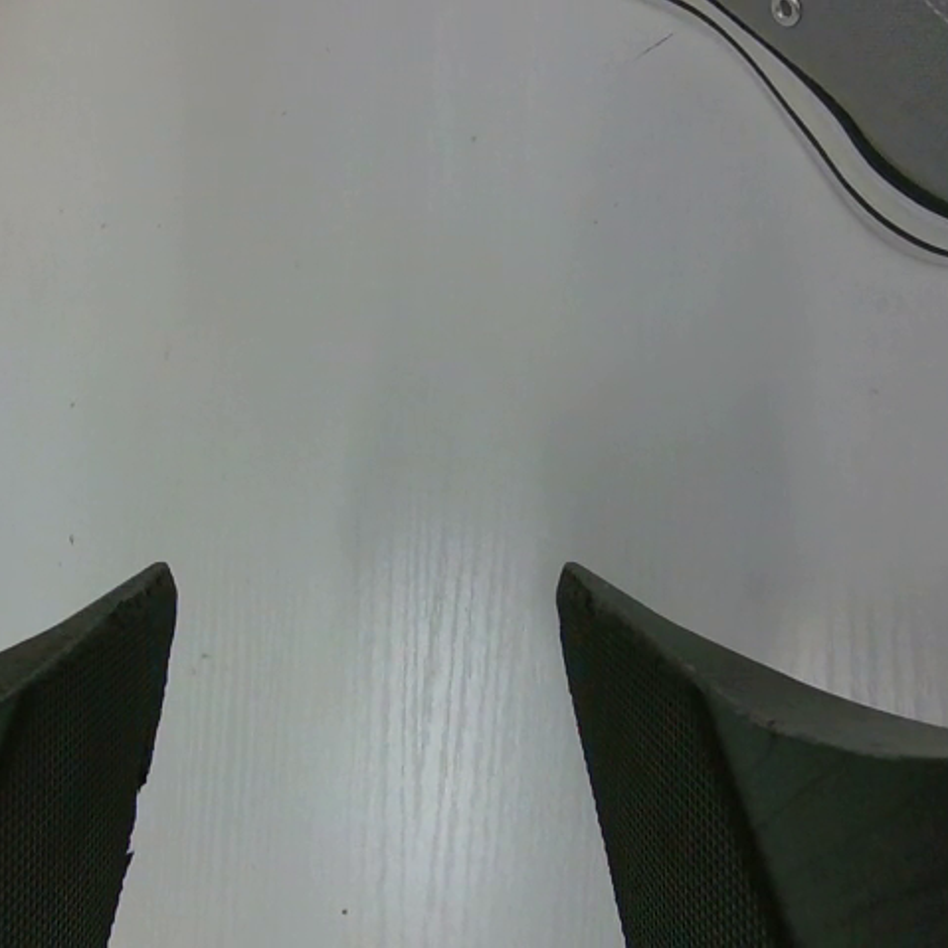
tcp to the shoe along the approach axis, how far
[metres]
0.097 m

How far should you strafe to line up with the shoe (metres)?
Right: 0.120 m

